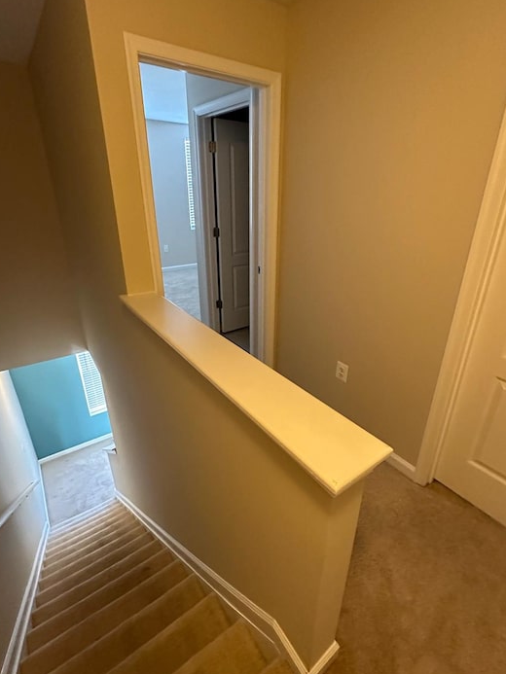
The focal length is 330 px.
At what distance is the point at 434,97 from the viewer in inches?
46.8

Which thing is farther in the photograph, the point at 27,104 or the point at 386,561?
the point at 27,104

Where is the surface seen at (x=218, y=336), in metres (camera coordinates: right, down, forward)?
(-0.13, -0.01, 1.28)

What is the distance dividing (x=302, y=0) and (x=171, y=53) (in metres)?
0.77

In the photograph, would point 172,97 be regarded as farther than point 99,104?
Yes

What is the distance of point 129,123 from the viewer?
141cm

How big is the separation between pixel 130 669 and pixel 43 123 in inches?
124

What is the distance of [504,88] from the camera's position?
3.35 ft

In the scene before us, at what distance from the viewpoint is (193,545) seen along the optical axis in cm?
174

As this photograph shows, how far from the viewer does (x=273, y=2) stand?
1.58 m

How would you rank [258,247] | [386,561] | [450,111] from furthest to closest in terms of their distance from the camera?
[258,247] → [386,561] → [450,111]

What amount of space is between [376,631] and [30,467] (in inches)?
151

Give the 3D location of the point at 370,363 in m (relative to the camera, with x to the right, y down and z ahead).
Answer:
(0.64, 0.14, 1.75)

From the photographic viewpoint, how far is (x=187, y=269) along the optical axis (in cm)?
646

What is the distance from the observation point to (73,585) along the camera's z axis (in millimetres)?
2119

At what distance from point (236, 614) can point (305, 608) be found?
0.58 m

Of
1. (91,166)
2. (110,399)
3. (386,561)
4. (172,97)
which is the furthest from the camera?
(172,97)

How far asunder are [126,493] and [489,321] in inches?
127

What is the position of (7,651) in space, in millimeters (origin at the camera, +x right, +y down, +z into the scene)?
(-1126, 1442, 1612)

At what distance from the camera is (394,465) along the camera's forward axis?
5.86ft

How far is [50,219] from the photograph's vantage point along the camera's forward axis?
2.79 meters

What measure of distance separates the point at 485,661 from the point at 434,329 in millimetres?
1144

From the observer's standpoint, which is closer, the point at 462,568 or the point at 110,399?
the point at 462,568
